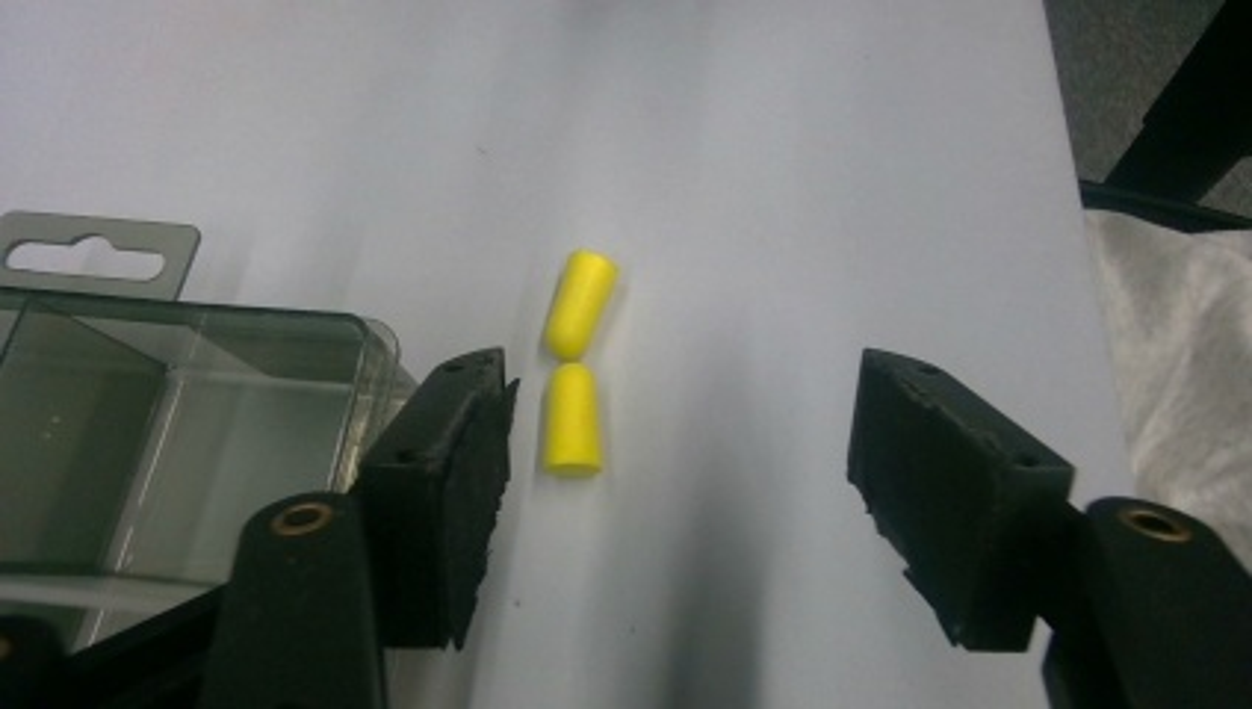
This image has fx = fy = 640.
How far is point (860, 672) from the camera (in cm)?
13.0
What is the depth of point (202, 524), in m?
0.14
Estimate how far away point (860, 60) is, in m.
0.18
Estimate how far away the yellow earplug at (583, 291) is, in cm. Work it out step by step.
True span ≈ 2.5 cm
Endpoints: (561, 359), (596, 255)
Span in the image = √((596 - 561)² + (359 - 255)²) = 110 px
Distance = focal length × true span / span in the image = 640 × 2.5 / 110 = 14.5 cm
